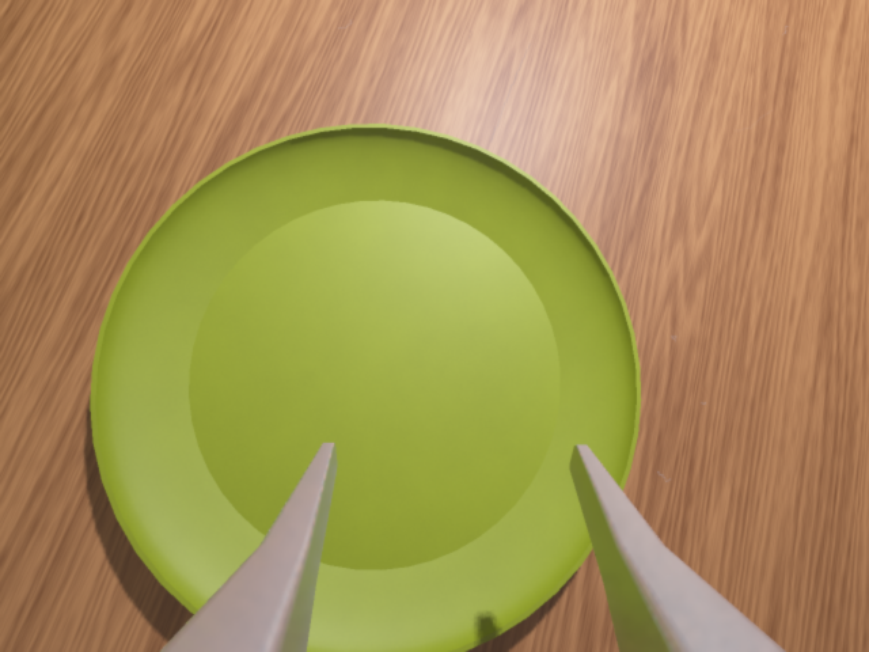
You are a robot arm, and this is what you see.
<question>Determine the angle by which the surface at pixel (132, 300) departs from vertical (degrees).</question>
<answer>51 degrees</answer>
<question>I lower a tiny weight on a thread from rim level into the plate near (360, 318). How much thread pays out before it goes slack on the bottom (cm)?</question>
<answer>1.5 centimeters</answer>
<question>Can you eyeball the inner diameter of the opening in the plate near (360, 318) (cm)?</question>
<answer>19.5 centimeters</answer>
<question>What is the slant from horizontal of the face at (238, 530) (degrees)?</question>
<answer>20 degrees</answer>
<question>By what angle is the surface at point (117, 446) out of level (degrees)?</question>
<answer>39 degrees</answer>
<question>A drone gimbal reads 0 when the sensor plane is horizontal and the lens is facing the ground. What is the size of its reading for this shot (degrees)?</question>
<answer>14 degrees</answer>
